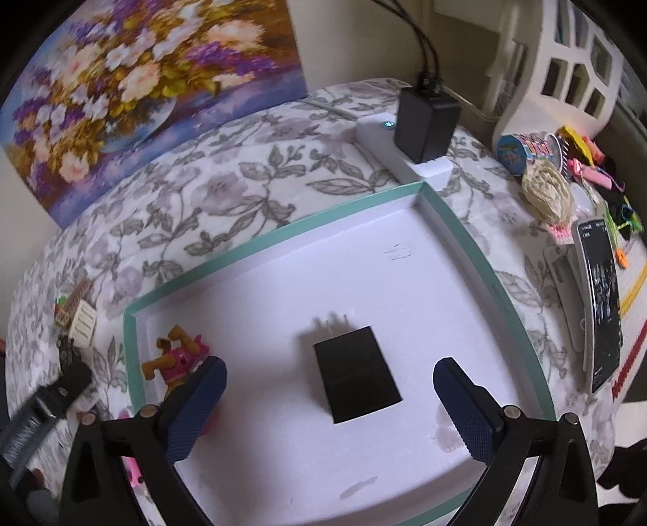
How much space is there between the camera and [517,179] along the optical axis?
0.23 m

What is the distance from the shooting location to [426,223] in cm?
20.3

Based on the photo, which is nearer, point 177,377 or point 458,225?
point 177,377

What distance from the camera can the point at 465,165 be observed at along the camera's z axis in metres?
0.24

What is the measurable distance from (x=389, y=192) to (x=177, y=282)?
186 mm

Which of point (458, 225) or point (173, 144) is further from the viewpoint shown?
point (173, 144)

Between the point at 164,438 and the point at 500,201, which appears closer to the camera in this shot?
the point at 164,438

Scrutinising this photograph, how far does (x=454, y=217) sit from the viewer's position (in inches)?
6.82

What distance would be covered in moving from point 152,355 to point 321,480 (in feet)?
0.58

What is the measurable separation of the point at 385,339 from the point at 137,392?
0.662 feet

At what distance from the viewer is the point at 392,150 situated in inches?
8.59

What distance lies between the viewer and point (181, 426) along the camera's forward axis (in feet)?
0.19

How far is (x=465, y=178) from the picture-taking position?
9.06 inches

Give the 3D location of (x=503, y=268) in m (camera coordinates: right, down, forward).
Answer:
(0.158, 0.002, 0.178)

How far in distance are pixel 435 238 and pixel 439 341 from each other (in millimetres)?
86

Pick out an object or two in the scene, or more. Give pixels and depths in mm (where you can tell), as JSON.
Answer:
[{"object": "black adapter", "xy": [425, 121], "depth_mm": 163}, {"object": "black charger", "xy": [356, 373], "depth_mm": 131}, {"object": "phone", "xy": [603, 300]}, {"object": "white basket", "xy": [567, 68]}]

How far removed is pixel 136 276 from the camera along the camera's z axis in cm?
21.8

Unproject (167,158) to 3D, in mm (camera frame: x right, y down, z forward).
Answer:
(-248, -172, 317)
